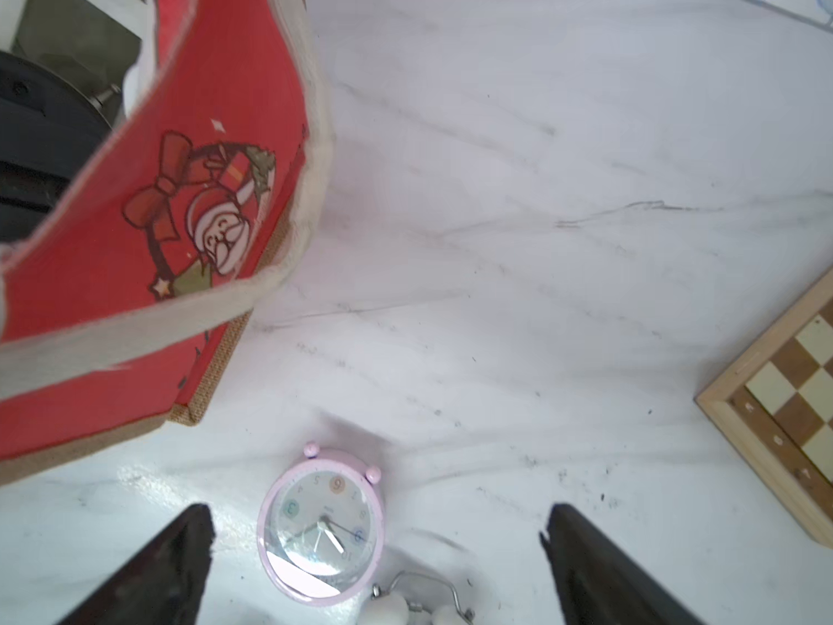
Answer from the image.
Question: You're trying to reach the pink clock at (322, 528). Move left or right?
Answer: left

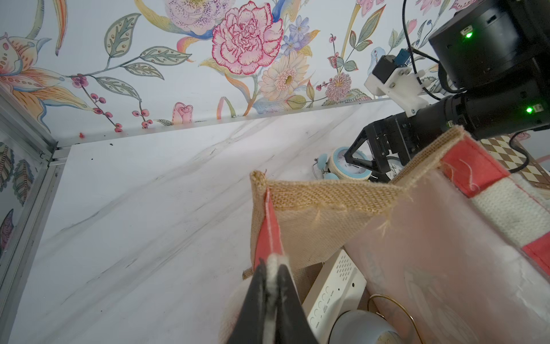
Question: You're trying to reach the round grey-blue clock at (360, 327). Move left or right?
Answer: right

